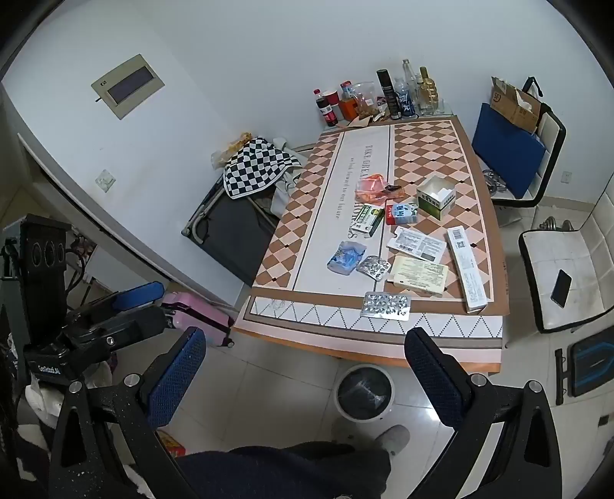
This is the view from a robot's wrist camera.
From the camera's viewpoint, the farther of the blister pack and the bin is the bin.
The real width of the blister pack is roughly six centimetres.
